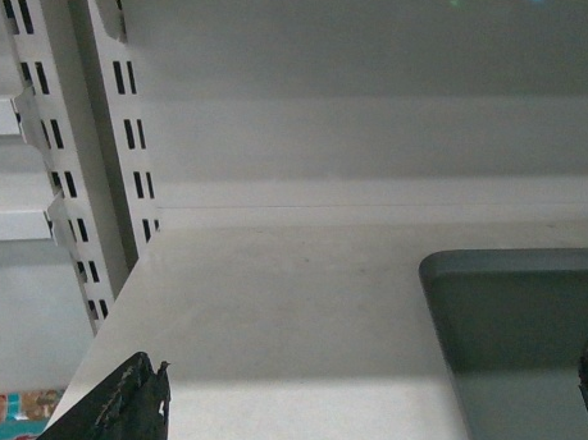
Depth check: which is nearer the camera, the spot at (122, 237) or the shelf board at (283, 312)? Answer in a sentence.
Between the spot at (122, 237) and the shelf board at (283, 312), the one more in the foreground is the shelf board at (283, 312).
